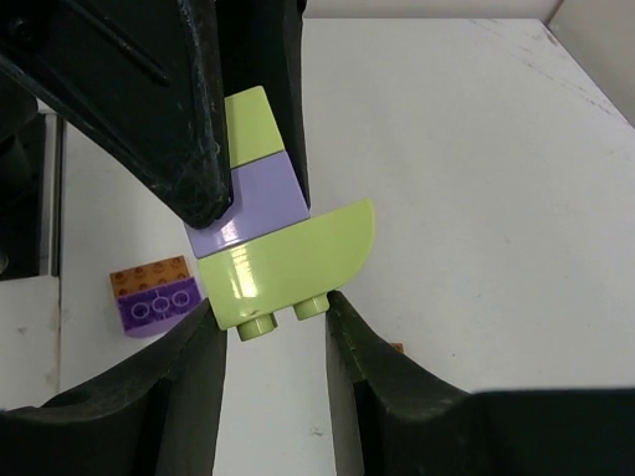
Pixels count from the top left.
Question: Less than 1300 mm from the camera: is that where the spot at (621, 36) is? True or false?
Answer: True

Question: At what distance from the camera does the spot at (633, 351) appear (mm)?
Answer: 456 mm

Question: Estimate the distance from the camera to the spot at (35, 142). [mm]
Answer: 470 mm

Question: Which is nearer to the camera, would you say: the spot at (138, 9) or the spot at (30, 96)?
Answer: The spot at (138, 9)

Question: If you measured straight from the spot at (35, 142) to the spot at (633, 351) with a ruler, what would you get (mm)?
Answer: 600 mm

Question: What distance separates the spot at (297, 328) from the camera (mm)?
Answer: 413 mm

Question: distance camera the spot at (154, 270)
[mm]
Answer: 407 mm

